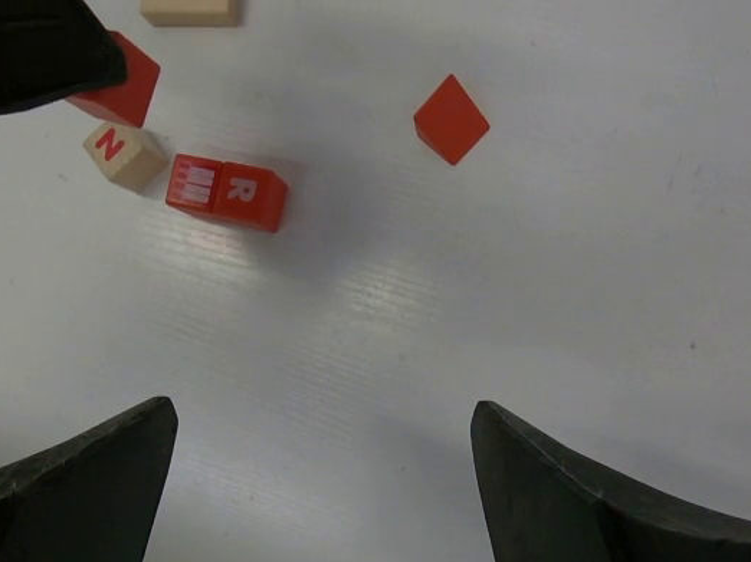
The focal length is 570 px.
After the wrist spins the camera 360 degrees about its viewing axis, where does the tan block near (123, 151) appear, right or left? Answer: left
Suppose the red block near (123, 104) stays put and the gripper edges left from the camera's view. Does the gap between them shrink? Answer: yes
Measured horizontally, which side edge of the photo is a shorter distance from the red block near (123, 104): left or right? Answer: left
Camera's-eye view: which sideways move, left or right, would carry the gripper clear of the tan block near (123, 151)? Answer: right
